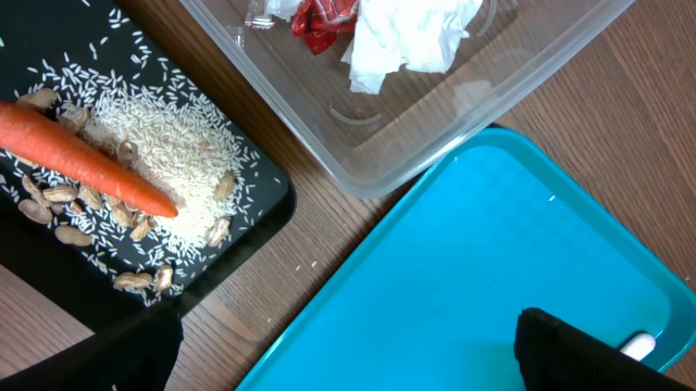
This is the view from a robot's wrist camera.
gripper advance to level with the carrot at (35, 137): 15 cm
fingertips to the black tray at (47, 27): 29 cm
gripper-frame in-plane TCP move to the carrot at (35, 137): 20 cm left / 1 cm up
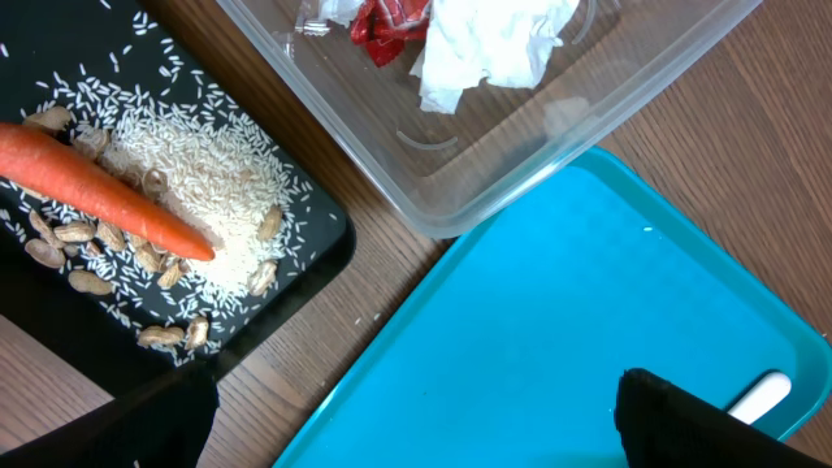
gripper advance to level with the carrot at (42, 163): 15 cm
fingertips to the black tray at (59, 34): 29 cm
gripper-frame in-plane TCP move to the carrot at (42, 163): 20 cm left / 1 cm up
